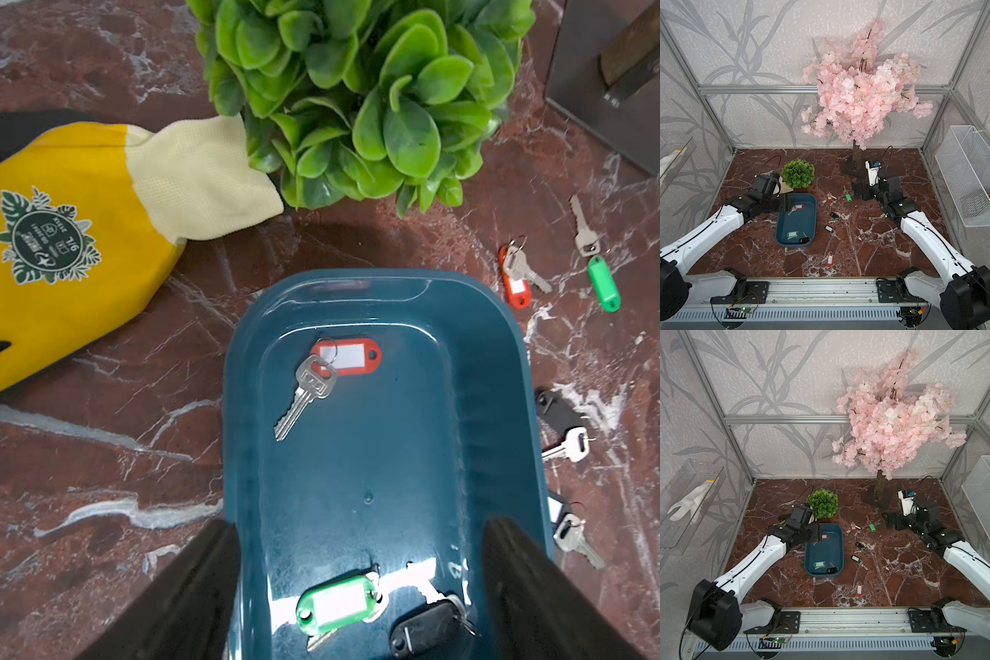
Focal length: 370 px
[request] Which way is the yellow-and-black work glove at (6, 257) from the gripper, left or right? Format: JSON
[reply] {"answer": "left"}
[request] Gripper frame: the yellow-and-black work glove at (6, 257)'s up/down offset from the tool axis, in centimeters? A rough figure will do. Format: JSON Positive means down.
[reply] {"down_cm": -4}
